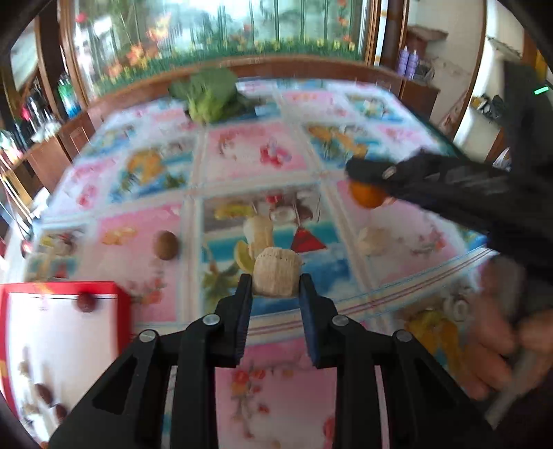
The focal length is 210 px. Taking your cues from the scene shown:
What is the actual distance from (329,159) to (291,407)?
10.45 inches

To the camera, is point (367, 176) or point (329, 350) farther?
point (367, 176)

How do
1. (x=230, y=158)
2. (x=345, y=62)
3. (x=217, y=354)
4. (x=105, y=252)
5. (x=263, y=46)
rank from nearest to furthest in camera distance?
(x=217, y=354) < (x=105, y=252) < (x=230, y=158) < (x=263, y=46) < (x=345, y=62)

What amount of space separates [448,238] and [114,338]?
0.334 meters

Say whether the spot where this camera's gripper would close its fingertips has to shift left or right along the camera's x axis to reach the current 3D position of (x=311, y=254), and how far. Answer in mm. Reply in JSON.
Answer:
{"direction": "right", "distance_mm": 32}

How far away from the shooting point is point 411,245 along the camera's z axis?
18.4 cm

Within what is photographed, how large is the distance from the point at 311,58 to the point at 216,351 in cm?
132.7

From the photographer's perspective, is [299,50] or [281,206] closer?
[281,206]

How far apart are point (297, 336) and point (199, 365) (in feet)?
0.336

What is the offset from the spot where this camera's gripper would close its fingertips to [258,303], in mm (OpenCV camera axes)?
(-12, 22, 24)

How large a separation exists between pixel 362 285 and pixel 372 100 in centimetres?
46.3

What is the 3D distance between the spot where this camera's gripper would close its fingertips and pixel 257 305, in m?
0.035

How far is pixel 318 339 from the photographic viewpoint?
0.068m

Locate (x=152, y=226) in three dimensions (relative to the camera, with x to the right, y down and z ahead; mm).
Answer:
(-126, -2, 196)

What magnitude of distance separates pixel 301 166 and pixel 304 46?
117.0 cm

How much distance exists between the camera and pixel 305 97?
1.268 feet

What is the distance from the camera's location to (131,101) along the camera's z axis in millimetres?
836

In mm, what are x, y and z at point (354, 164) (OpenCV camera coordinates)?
(55, -43, 133)

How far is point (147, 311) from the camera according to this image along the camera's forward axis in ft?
0.475

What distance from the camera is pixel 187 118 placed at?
0.342 meters

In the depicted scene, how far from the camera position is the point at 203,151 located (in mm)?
271

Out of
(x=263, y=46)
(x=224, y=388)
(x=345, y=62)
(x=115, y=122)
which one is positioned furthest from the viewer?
(x=345, y=62)

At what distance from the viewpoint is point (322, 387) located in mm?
115

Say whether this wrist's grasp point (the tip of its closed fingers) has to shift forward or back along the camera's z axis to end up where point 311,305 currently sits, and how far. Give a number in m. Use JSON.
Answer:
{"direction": "back", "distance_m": 0.044}

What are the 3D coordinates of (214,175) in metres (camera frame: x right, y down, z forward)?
(-0.070, -0.061, 0.238)

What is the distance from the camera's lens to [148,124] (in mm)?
343

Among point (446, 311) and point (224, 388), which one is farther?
point (446, 311)
